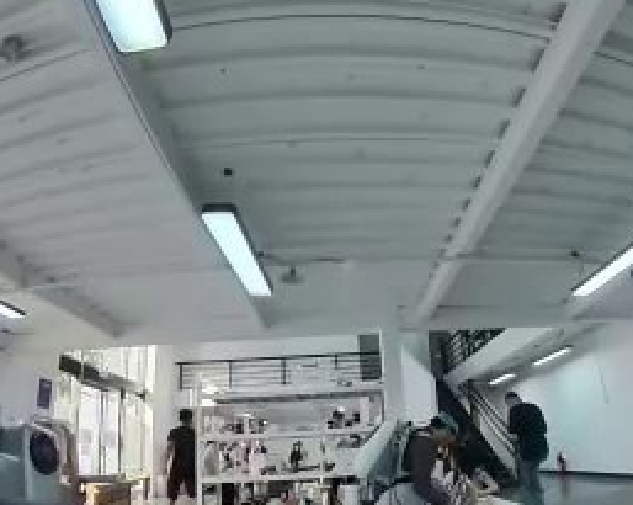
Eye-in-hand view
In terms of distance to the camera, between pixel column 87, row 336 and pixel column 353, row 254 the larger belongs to pixel column 87, row 336.
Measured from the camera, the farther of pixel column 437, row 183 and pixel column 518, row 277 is pixel column 518, row 277.
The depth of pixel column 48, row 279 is 3.40 m.
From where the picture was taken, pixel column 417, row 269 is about 3.58 m away.
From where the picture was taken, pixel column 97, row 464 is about 5.65 m away.
